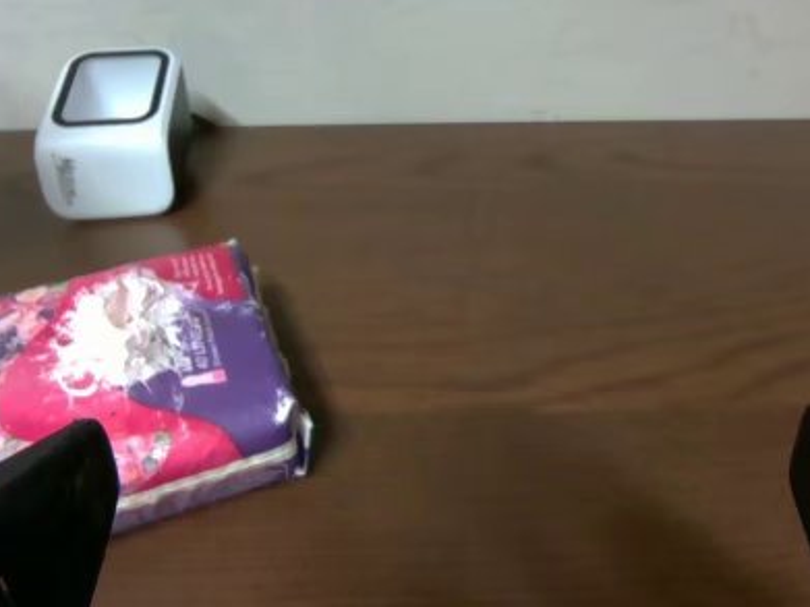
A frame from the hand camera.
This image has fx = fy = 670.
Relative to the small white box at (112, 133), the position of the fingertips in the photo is lower.
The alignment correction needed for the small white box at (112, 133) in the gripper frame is 22.2 centimeters to the left and 5.5 centimeters down.
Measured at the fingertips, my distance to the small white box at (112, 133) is 42.7 centimeters.
